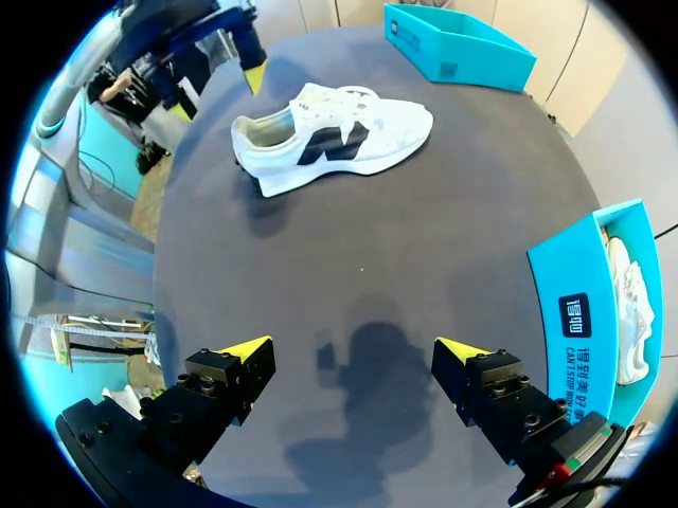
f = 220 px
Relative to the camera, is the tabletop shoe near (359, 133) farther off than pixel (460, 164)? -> No
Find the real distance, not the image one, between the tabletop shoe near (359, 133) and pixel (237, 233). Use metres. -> 0.225 metres
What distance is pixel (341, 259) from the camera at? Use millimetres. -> 279 millimetres
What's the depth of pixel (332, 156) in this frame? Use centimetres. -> 27.1 centimetres
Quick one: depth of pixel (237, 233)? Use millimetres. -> 303 millimetres
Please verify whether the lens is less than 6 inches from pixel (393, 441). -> No
